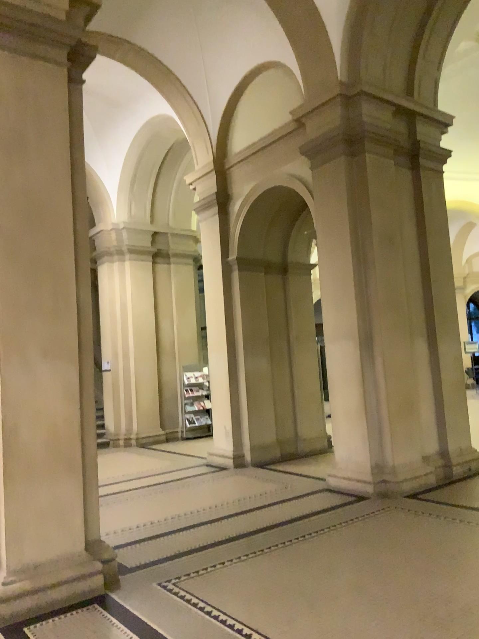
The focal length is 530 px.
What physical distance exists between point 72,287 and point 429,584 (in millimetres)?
3203

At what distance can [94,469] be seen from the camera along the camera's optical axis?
412 centimetres

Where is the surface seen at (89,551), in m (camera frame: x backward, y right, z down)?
(-3.85, -1.08, 1.73)

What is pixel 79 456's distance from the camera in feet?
12.9

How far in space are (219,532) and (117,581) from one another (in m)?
1.19

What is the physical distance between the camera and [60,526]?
373cm

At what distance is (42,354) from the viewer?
3758 millimetres

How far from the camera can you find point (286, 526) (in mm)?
4840

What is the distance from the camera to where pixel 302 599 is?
3385 mm

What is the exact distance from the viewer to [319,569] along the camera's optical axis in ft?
12.6

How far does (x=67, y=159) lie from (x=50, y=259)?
0.80m

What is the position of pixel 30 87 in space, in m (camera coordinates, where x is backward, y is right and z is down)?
(-3.93, -1.54, -1.67)

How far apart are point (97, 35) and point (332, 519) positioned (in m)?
4.72

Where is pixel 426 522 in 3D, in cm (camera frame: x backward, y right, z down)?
(-477, 169, 188)

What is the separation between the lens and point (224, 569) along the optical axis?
3.94 m

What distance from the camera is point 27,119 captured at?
12.8ft
